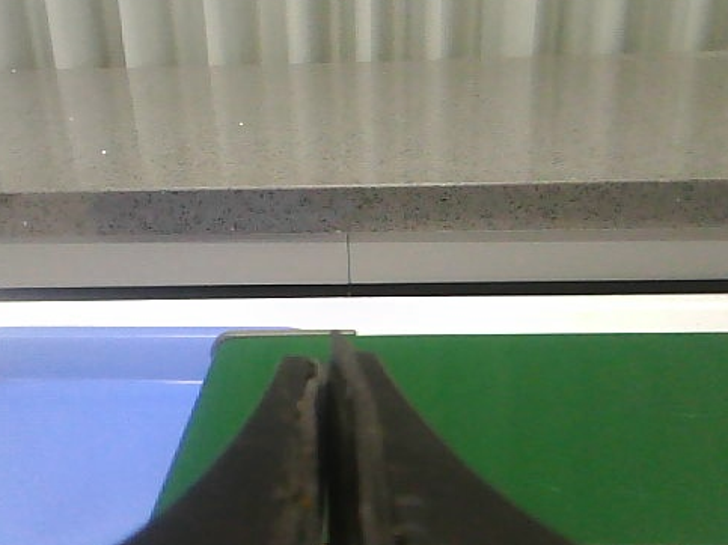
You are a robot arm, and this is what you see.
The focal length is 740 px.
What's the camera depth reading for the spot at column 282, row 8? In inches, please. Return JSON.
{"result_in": 40.9}
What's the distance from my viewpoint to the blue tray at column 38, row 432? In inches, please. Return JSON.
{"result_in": 17.3}
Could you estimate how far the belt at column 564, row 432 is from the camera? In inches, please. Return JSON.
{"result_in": 12.9}
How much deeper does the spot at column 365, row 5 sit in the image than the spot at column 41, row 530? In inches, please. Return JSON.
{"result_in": 26.5}
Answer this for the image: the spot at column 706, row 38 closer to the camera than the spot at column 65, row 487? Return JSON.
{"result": false}
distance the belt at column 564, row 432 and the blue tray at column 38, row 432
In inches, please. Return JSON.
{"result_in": 11.9}
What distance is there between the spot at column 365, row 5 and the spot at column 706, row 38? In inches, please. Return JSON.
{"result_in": 18.8}
